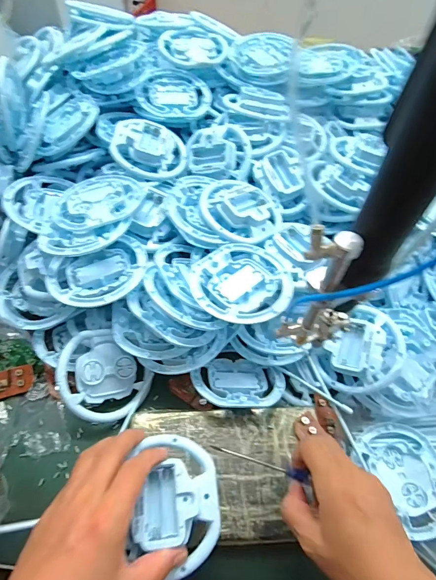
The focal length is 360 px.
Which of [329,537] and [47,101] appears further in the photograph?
[47,101]

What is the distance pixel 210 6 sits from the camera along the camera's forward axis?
5.423ft

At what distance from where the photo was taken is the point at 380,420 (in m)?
0.41

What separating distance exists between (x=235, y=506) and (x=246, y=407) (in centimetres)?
9.2

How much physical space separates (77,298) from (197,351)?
0.14 m

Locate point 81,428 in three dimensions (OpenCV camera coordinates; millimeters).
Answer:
(-150, 152, 394)

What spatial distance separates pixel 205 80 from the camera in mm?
550

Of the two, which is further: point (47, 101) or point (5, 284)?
point (47, 101)

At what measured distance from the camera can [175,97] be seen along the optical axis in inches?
20.46

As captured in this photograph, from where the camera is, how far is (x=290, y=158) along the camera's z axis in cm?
48.1

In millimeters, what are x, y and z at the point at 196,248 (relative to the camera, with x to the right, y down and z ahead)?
(-26, -49, 427)

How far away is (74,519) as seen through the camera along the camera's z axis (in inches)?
9.40

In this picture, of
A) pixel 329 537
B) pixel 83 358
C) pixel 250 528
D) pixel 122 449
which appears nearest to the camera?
pixel 329 537

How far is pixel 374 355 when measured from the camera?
0.40m

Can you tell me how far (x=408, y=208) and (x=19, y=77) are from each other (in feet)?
1.89

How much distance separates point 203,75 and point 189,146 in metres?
0.14

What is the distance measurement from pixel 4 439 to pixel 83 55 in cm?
49.2

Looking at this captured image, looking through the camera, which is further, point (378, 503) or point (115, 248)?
point (115, 248)

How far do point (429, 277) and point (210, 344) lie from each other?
321mm

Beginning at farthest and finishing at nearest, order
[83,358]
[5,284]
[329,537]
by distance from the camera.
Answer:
[5,284], [83,358], [329,537]

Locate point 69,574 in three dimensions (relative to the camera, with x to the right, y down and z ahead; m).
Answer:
(-0.089, 0.170, 0.214)

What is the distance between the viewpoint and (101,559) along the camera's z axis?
22.3 centimetres

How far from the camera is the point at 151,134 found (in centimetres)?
47.8
